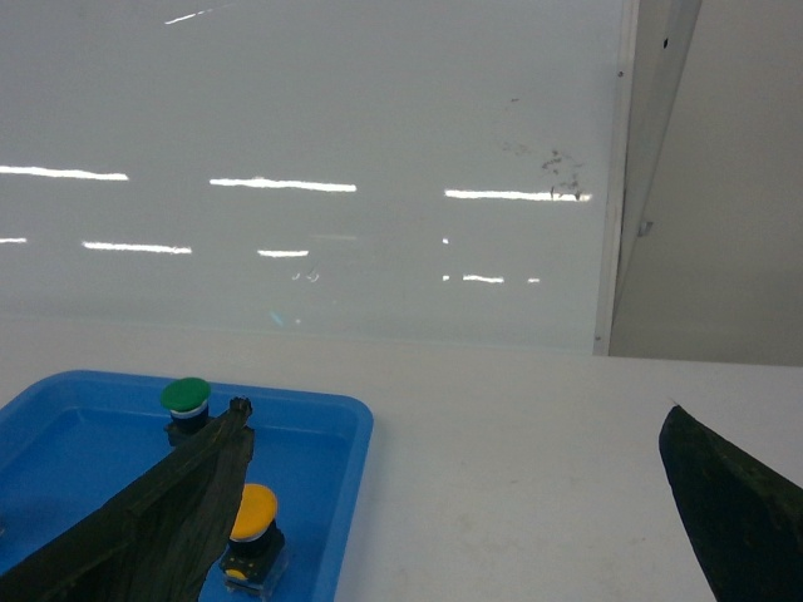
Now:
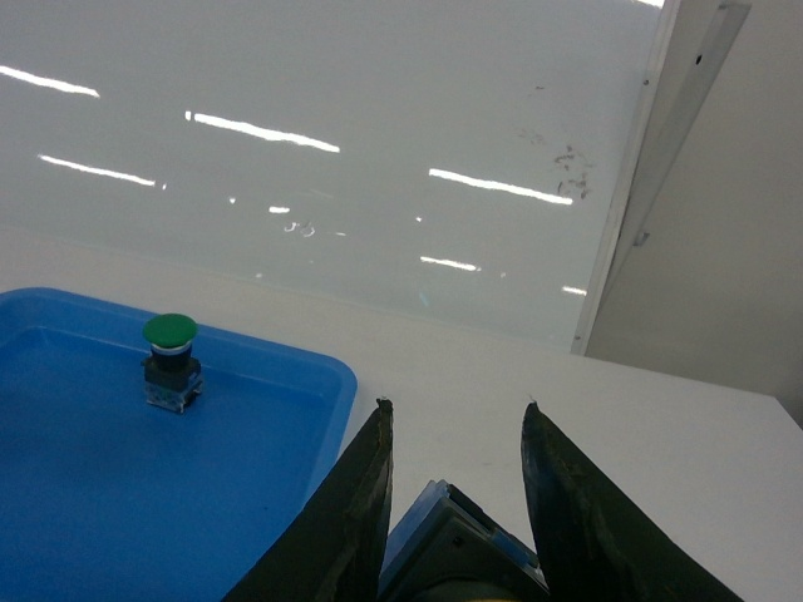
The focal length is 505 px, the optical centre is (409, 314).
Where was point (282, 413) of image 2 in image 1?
[306, 458]
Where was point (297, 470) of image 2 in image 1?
[324, 513]
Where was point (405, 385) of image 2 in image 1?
[424, 413]
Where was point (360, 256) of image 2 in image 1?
[368, 292]
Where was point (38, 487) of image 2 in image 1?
hidden
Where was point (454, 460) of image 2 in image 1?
[480, 482]
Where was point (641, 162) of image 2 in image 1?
[631, 152]
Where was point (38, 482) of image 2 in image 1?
hidden
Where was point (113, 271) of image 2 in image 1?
[140, 344]
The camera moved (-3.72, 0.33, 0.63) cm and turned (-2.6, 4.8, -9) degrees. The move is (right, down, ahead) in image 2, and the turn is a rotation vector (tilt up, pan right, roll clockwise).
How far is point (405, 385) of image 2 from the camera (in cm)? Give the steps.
In image 1: (424, 413)
Lens distortion: small
Corrected for the turn = (424, 413) rotated by (2.6, -4.8, 9) degrees = (368, 387)
Shift in x = 368 − 405 = -37 px
Pixels from centre = 368 − 409 = -41 px
Depth = (focal length × move right − pixels from centre × move ahead) ÷ shift = (505 × (-3.72) − (-41) × 0.63) ÷ (-37) = (-1878.6 − (-25.83)) ÷ (-37) = -1852.77 ÷ (-37) = 50.1 cm
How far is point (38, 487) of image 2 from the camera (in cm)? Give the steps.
In image 1: hidden, so can't triangulate
Depth ≈ 34.0 cm
